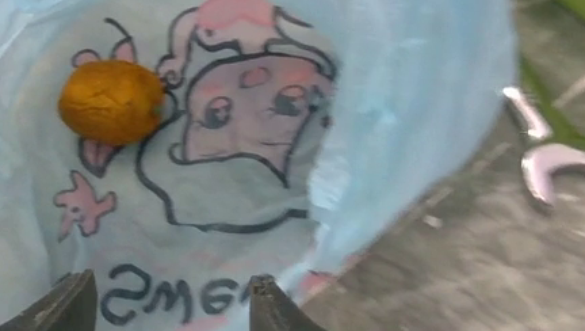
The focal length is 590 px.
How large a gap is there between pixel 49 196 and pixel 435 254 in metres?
0.242

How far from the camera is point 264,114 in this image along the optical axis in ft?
1.236

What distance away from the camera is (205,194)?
13.95 inches

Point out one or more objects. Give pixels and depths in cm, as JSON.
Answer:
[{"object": "small wrench", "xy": [555, 156], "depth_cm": 32.9}]

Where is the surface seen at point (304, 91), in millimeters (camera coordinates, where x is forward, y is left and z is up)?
(375, -5, 45)

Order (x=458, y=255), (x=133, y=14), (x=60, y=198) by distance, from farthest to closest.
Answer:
(x=133, y=14) → (x=60, y=198) → (x=458, y=255)

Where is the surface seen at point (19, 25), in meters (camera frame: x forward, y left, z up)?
(0.236, 0.114, 0.059)

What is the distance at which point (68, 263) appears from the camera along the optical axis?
0.344 meters

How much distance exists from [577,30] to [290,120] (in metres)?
0.169

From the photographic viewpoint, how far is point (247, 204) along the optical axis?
346mm

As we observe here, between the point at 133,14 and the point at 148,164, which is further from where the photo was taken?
the point at 133,14

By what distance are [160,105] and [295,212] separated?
11.6cm

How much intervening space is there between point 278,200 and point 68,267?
135 mm

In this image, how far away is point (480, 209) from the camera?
0.326 meters

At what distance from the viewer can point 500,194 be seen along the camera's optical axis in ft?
1.077

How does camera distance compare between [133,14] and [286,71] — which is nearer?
[286,71]

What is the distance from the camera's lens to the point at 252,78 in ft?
1.287

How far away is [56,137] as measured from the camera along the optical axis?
397 millimetres
